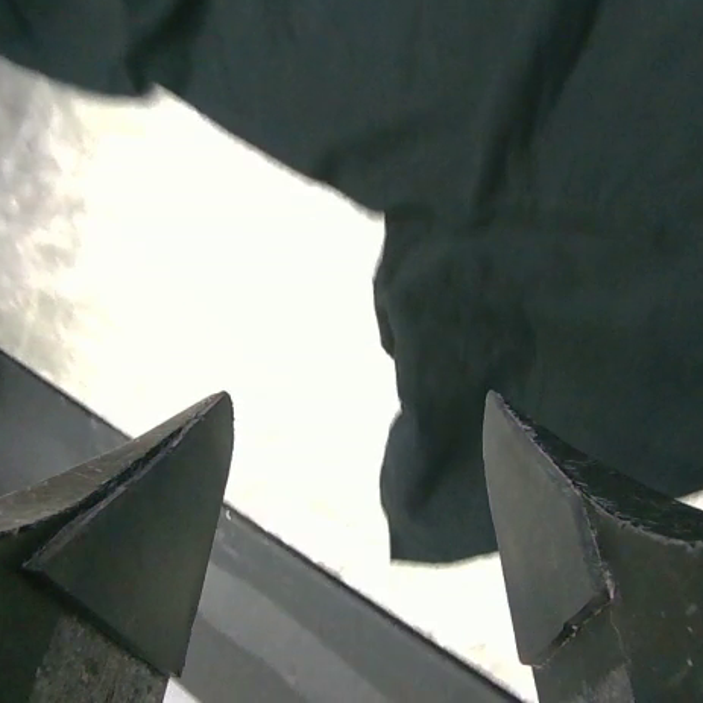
- Left/right offset of the black cloth at [602, 160] with respect to the end effector in centimetres? A rough figure will do. Return JSON. Positive means left.
- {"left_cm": -9}
- How far forward is the black cloth at [602, 160], measured from the fingertips along where the gripper points in centimetres? A rough figure will do. Return JSON.
- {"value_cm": 12}
